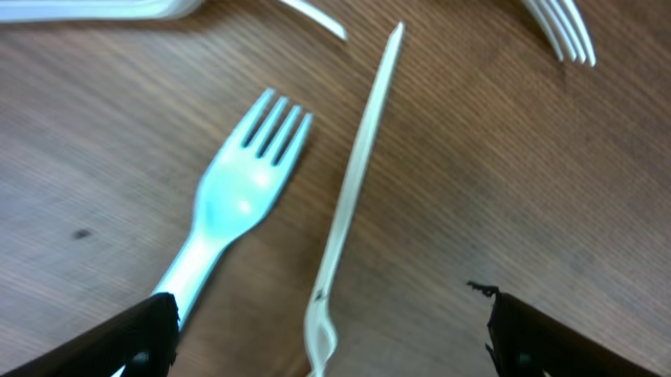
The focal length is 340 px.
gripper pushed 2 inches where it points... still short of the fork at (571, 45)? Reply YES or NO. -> YES
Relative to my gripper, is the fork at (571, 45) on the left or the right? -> right
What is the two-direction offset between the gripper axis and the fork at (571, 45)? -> right by 3.6 inches, up by 2.6 inches
